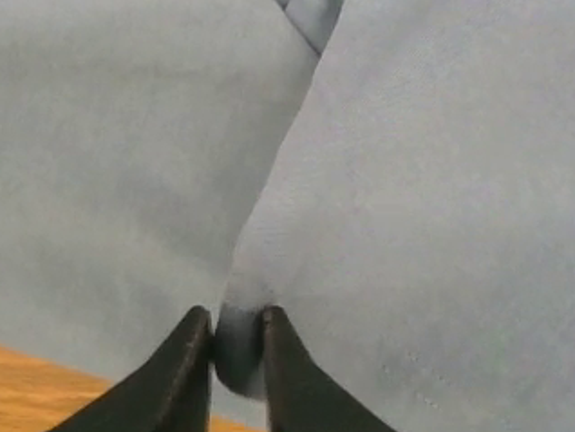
The actual distance between the shirt at (548, 156) and pixel (463, 250) is close to 3.1 centimeters.
Pixel (528, 208) is at a depth of 18.3 centimeters.
As the crow flies, pixel (398, 253) to pixel (167, 259) is 6.4 centimeters.
Looking through the camera, the shirt at (548, 156) is about 18.0 centimeters away.
